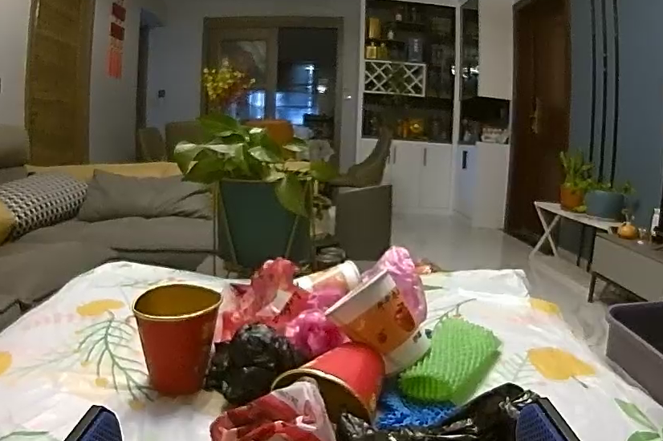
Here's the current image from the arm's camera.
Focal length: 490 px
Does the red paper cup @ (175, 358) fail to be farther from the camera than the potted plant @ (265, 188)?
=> yes
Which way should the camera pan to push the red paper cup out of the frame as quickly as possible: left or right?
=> right
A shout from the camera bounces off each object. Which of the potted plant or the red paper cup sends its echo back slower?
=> the potted plant
